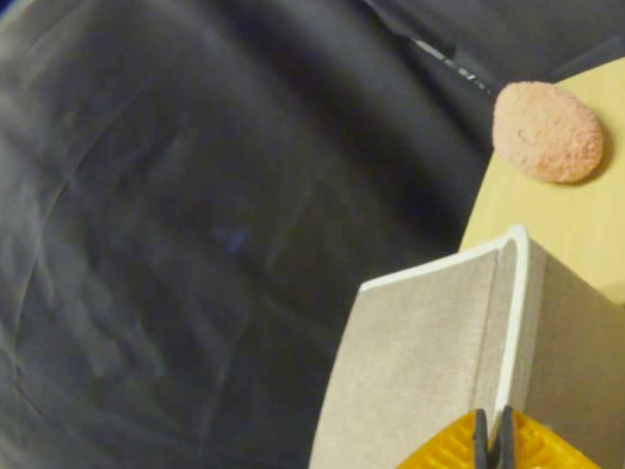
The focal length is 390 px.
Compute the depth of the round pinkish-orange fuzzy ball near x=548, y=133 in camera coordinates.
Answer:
43.8 cm
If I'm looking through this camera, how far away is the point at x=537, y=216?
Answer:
51.9 cm
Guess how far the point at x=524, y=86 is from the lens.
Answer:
49.5 cm
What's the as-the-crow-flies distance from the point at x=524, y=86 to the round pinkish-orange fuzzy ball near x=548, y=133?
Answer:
11.9 cm
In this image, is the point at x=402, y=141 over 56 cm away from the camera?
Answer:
yes
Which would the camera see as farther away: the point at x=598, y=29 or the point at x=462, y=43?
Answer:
the point at x=462, y=43
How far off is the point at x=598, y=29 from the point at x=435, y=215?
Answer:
60.2 cm
